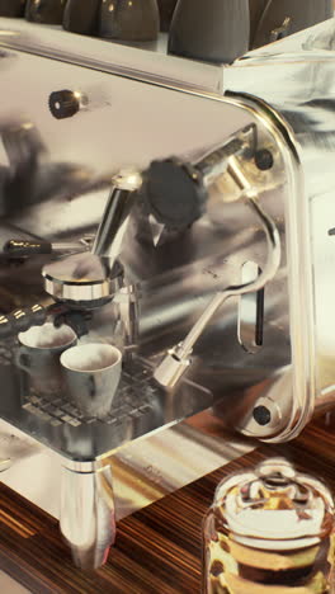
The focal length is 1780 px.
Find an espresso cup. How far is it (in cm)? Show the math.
Location: (91, 377)
Edge pixels: (90, 343), (94, 416)
Span in pixels = √((94 − 90)² + (416 − 343)²) = 73 px
True span ≈ 6.3 cm
Distance from the camera = focal length × true span / span in pixels = 1780 × 6.3 / 73 = 153.6 cm
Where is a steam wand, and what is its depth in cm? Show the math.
Location: (217, 301)
Edge pixels: (171, 387), (263, 210)
Span in pixels = √((263 − 171)² + (387 − 210)²) = 199 px
True span ≈ 16.4 cm
Distance from the camera = focal length × true span / span in pixels = 1780 × 16.4 / 199 = 146.7 cm
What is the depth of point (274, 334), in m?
1.483
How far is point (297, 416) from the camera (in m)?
1.488
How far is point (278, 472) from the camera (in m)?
1.334
